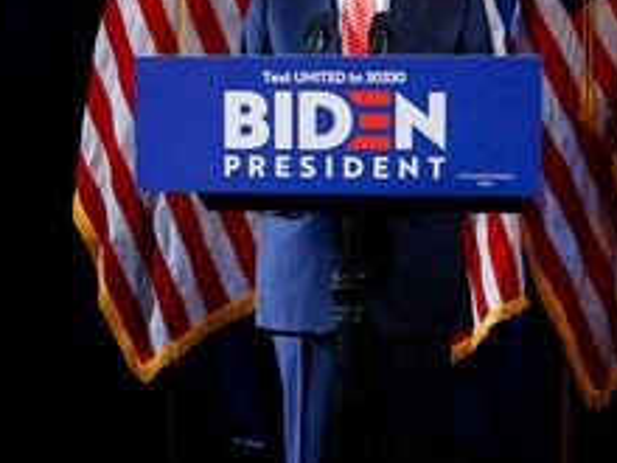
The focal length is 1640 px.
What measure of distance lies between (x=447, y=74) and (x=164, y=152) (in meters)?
0.35

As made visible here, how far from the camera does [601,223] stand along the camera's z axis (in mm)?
3931

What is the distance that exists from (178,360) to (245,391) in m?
0.55

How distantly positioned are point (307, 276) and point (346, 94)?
2.02 ft

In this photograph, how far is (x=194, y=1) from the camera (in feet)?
13.3

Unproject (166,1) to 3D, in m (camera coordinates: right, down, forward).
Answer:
(-0.35, -0.57, 4.08)

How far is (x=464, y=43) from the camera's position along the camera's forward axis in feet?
8.55

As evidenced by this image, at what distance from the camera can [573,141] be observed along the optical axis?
154 inches

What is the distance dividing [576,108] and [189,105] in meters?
2.10

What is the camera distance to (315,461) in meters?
2.52

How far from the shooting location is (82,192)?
410 cm

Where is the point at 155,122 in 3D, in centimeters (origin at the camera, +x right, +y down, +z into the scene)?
(-18, -13, 198)

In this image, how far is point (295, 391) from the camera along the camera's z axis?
2.60m

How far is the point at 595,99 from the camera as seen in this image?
12.9 ft

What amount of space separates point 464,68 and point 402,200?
0.17 m

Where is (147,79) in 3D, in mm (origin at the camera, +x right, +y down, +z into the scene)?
(-193, -182, 1978)

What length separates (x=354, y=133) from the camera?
1928mm
